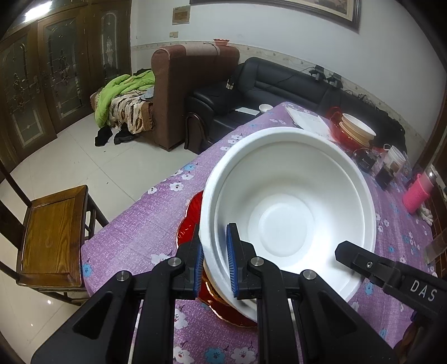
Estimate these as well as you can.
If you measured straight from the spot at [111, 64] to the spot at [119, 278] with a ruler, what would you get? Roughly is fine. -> about 3.3 metres
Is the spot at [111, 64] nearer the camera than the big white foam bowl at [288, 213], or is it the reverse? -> the big white foam bowl at [288, 213]
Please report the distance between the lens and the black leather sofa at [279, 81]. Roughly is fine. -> about 1.3 metres
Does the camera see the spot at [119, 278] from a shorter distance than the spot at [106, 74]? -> yep
